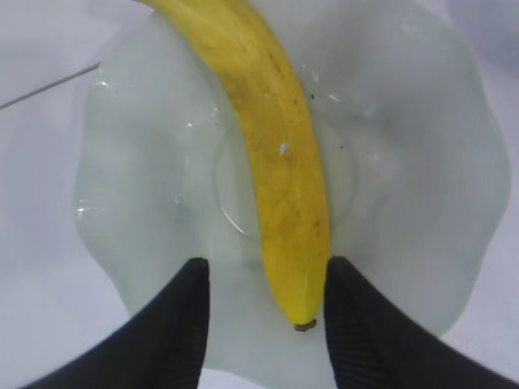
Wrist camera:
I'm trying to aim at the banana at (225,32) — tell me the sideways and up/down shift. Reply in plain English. Move 2.0 centimeters to the left and 7.1 centimeters up to align with the banana at (225,32).
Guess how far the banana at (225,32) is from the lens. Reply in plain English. 20.0 centimeters.
